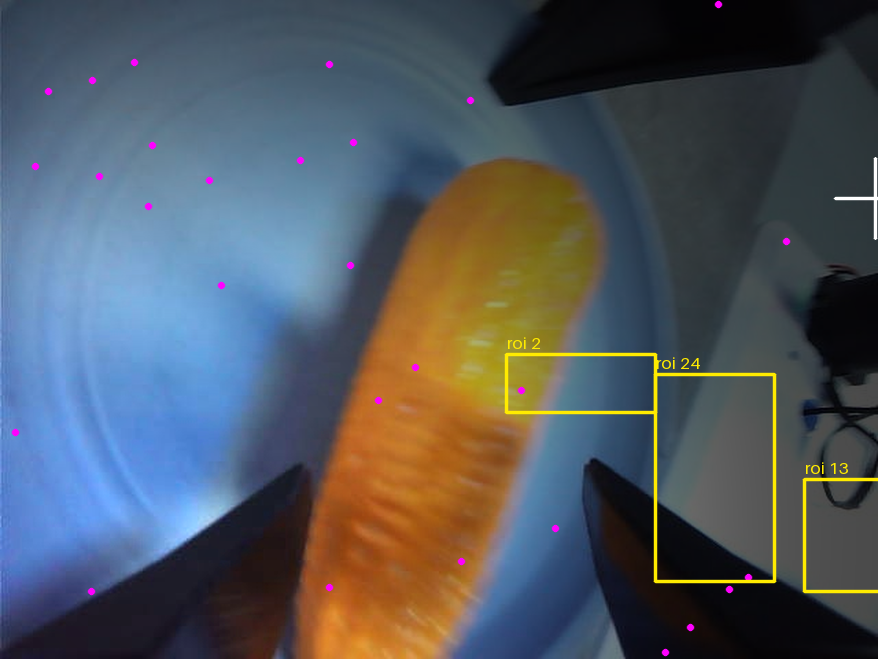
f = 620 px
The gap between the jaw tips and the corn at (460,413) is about 49 mm.
